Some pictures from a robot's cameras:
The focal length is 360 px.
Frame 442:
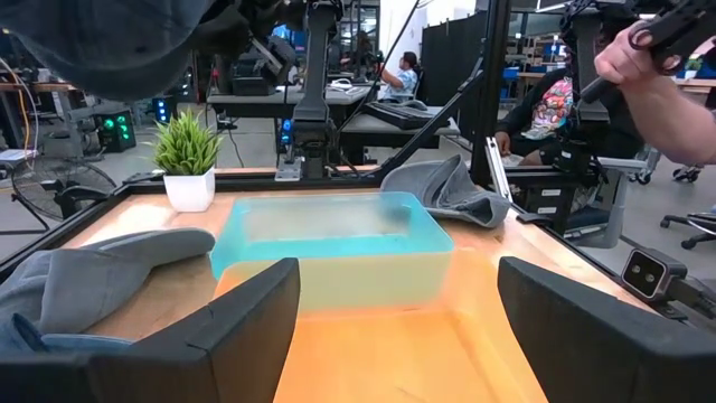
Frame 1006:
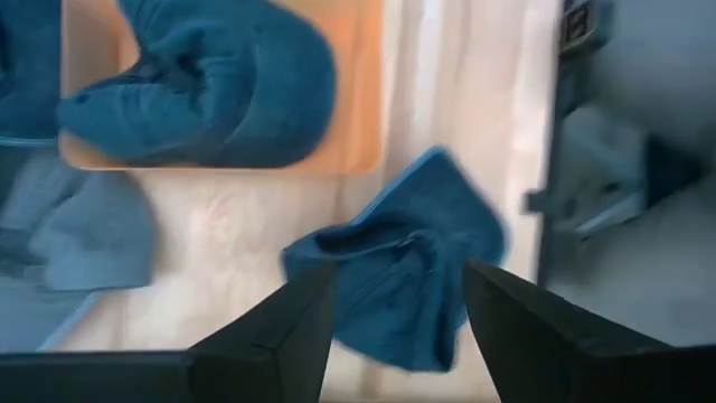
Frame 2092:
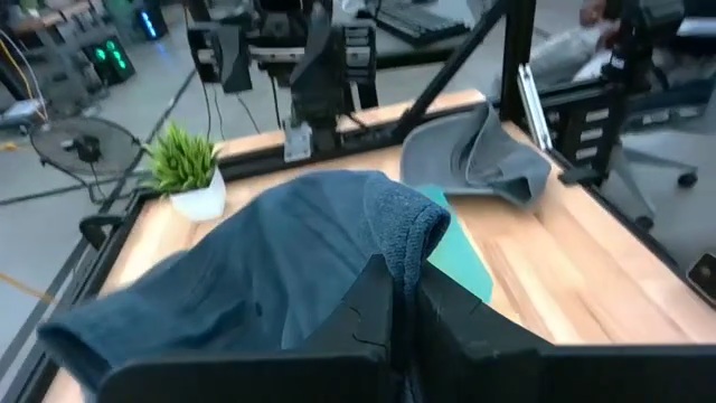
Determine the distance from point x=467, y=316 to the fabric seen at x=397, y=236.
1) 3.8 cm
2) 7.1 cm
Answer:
1
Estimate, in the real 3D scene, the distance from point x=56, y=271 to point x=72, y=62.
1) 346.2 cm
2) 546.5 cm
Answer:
1
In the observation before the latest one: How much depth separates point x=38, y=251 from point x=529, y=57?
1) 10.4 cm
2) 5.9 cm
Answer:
1
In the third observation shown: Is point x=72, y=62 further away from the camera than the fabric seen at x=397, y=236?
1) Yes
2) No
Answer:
1
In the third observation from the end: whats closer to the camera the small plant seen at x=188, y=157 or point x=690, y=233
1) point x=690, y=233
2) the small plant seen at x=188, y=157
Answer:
2
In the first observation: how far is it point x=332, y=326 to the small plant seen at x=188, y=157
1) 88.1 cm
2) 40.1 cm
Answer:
2
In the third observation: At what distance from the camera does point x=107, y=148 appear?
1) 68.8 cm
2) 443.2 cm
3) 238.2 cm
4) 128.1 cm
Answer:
3
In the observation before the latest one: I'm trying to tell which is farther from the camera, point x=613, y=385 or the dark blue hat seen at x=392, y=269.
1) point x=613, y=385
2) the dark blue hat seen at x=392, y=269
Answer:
2
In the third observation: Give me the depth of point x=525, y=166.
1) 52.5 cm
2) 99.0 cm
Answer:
1
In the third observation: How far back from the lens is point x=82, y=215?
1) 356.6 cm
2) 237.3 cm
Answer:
2
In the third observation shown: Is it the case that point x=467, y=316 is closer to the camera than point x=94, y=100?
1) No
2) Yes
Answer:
2
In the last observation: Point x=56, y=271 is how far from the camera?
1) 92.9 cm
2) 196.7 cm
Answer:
2
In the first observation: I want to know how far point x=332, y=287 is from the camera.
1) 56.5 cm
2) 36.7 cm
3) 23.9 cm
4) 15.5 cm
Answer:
2
